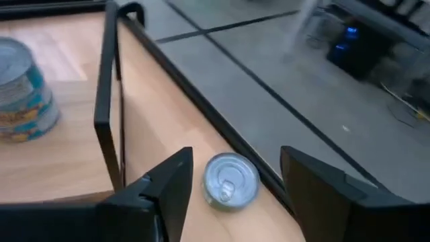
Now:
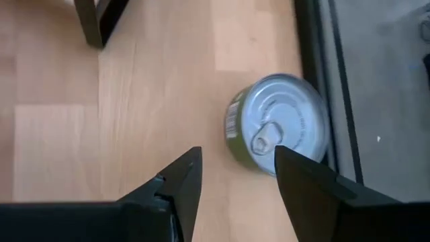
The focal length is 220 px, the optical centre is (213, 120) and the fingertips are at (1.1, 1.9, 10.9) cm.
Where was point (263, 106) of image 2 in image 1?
[216, 174]
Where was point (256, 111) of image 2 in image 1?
[213, 179]
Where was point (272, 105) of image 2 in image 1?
[220, 171]
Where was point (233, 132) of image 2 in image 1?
[209, 198]
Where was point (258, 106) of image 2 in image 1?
[213, 176]
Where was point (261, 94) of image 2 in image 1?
[211, 168]
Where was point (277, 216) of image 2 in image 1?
[267, 235]
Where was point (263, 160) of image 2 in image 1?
[230, 203]
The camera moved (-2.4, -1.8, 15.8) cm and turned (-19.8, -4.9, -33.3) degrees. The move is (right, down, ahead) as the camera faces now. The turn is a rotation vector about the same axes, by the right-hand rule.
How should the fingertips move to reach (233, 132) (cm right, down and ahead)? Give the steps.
In image 1: (209, 198)
Lens distortion: small
Without the rotation = (209, 198) rotated by (19.8, 4.9, 33.3) degrees = (208, 114)
Shift in x = 208 - 233 = -25 px
Pixels from centre = 208 - 213 = -5 px
Depth = (focal length · move right - pixels from centre · move ahead) / shift = (220 · (-2.4) - (-5) · 15.8) / (-25) = (-528 - (-79)) / (-25) = -449 / (-25) = 18.0 cm
Right of the camera = (x - centre x) · depth / focal length = (233 - 213) · 18.0 / 220 = 1.6 cm
Down from the camera = (y - centre y) · depth / focal length = (132 - 120) · 18.0 / 220 = 1.0 cm
Offset = (right, down, depth) - fingertips = (1.6, 1.0, 18.0) - (1.1, 1.9, 10.9) = (0.5, -0.9, 7.1) cm
Would the fingertips close on that exact spot? no
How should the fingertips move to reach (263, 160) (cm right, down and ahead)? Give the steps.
In image 1: (230, 203)
Lens distortion: small
Without the rotation = (230, 203) rotated by (19.8, 4.9, 33.3) degrees = (222, 129)
Shift in x = 222 - 263 = -41 px
Pixels from centre = 222 - 213 = 9 px
Depth = (focal length · move right - pixels from centre · move ahead) / shift = (220 · (-2.4) - 9 · 15.8) / (-41) = (-528 - 142.2) / (-41) = -670.2 / (-41) = 16.3 cm
Right of the camera = (x - centre x) · depth / focal length = (263 - 213) · 16.3 / 220 = 3.7 cm
Down from the camera = (y - centre y) · depth / focal length = (160 - 120) · 16.3 / 220 = 3.0 cm
Offset = (right, down, depth) - fingertips = (3.7, 3.0, 16.3) - (1.1, 1.9, 10.9) = (2.6, 1.1, 5.4) cm
Would the fingertips close on that exact spot? no
